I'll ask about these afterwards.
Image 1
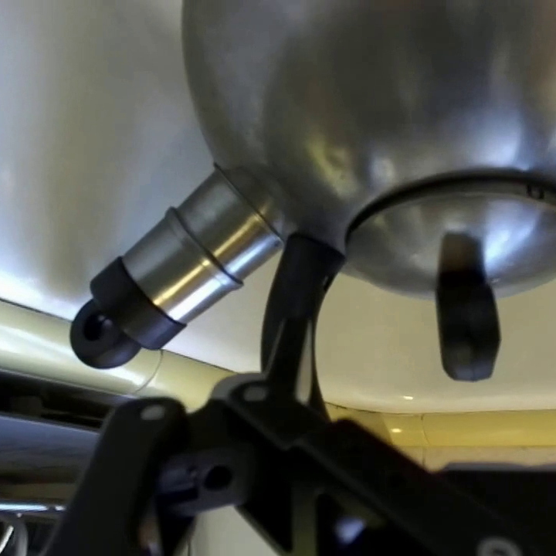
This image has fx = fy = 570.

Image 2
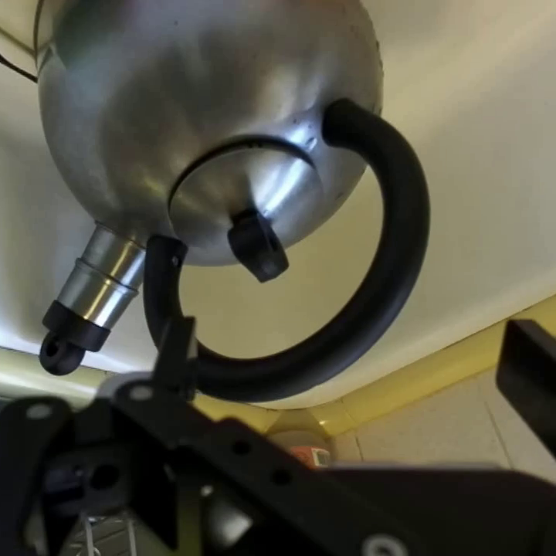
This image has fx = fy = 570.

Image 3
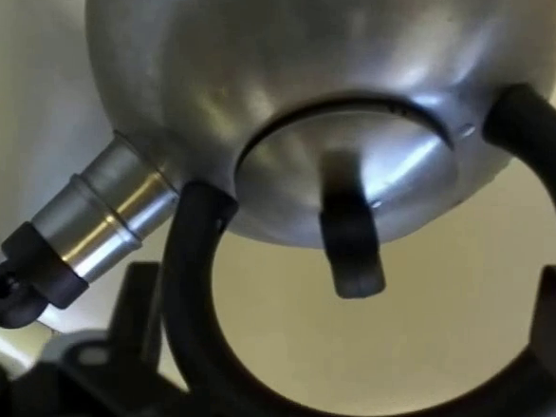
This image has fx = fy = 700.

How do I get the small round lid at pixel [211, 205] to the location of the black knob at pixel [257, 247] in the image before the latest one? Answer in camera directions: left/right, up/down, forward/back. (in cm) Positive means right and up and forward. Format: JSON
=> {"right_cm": 2.1, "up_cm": -2.0, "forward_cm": -1.0}
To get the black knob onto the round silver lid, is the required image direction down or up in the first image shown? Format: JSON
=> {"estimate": "up"}
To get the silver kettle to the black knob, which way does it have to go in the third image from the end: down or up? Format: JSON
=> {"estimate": "down"}
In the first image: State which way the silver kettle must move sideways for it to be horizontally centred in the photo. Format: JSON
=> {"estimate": "left"}
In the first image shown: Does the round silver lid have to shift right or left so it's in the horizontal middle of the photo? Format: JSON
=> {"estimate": "left"}
